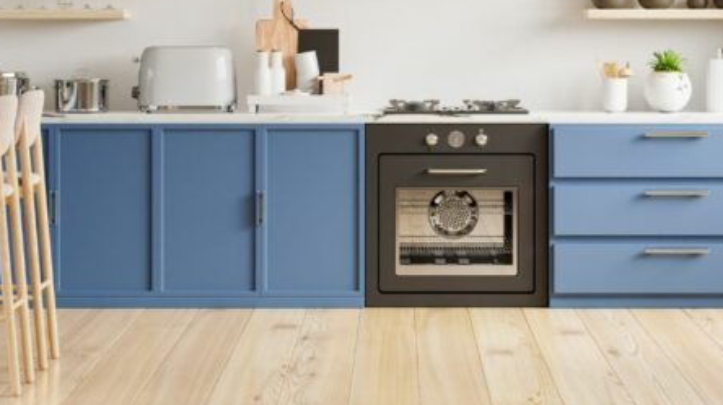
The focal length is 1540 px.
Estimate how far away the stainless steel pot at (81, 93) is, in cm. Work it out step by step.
Edges: (53, 95), (108, 95)
True size: about 23.7 cm
Size in pixels = 108 - 53 = 55 px
Distance from the camera = focal length * true size / size in pixels = 1540 * 23.7 / 55 = 663.6 cm
